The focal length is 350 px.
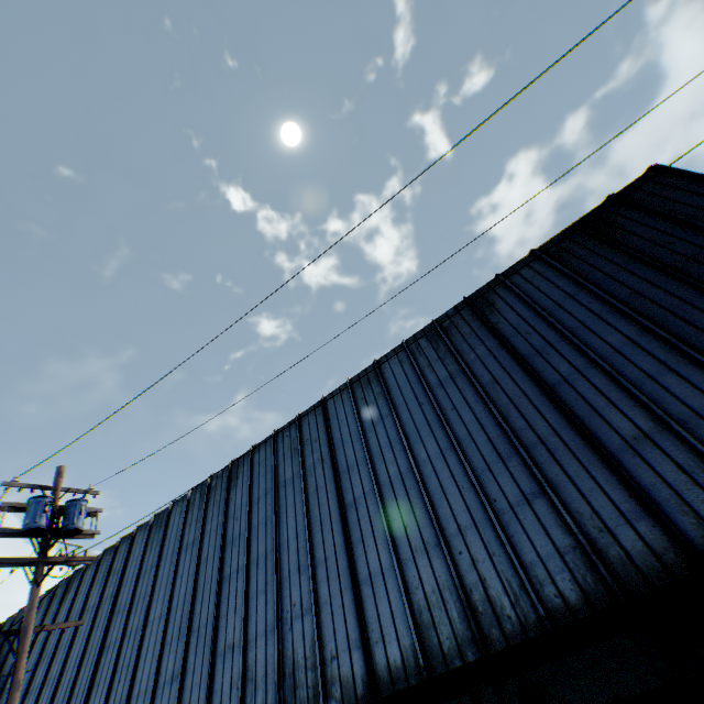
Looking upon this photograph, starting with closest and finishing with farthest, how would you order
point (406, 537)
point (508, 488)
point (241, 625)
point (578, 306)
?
point (508, 488)
point (406, 537)
point (578, 306)
point (241, 625)

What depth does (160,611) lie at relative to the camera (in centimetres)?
1402

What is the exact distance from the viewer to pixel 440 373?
481 inches

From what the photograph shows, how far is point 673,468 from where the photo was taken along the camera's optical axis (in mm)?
7152

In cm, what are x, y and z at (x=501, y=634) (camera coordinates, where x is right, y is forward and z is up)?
(310, 732, -586)

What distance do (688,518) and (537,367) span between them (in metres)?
4.54

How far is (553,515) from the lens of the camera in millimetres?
7926

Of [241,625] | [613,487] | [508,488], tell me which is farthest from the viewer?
[241,625]

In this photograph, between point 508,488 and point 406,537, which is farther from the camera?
point 406,537

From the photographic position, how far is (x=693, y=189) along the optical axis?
10.4 meters

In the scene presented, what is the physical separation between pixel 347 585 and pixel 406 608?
2.03 meters

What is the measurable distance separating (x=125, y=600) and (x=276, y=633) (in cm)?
1009

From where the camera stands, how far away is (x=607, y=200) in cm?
1206

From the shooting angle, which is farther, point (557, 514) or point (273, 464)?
point (273, 464)

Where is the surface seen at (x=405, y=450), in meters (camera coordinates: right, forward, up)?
(1.71, 11.30, -3.16)

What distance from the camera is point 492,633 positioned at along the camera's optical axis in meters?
7.41

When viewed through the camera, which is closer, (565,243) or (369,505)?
(369,505)

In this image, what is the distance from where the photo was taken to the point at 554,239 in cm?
1252

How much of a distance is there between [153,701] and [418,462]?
12.0m

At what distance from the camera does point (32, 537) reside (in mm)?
8969

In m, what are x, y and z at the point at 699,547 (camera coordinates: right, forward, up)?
(6.25, 6.34, -3.52)

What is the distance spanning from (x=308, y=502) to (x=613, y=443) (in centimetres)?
934

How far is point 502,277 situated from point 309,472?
33.4ft
